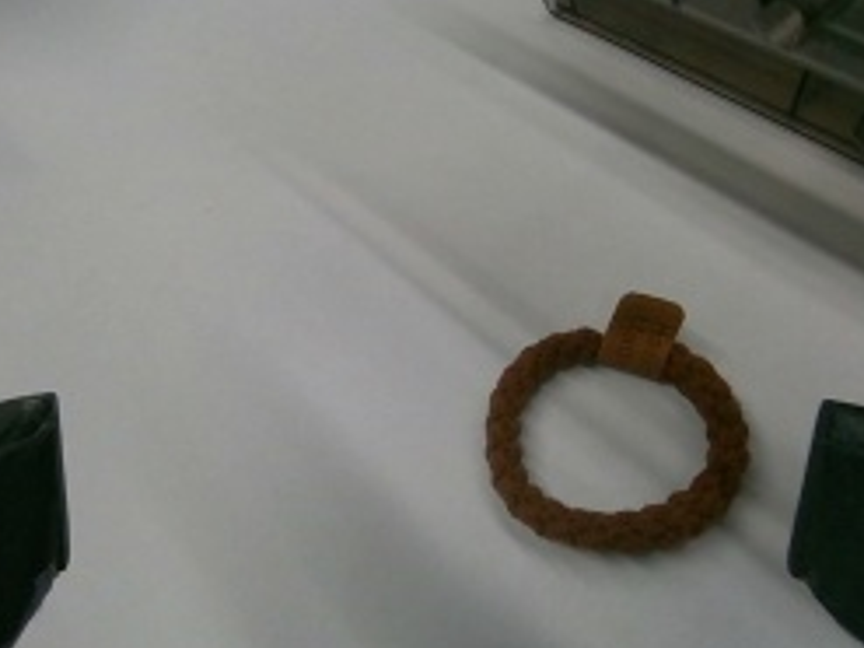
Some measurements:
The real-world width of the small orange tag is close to 0.014 meters.
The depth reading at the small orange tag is 0.164 meters.
